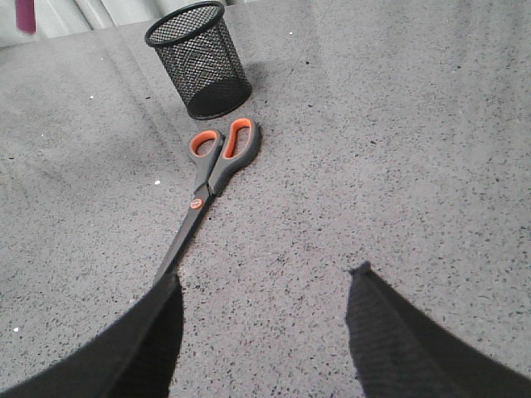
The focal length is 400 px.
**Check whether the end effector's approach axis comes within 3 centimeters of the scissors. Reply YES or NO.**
NO

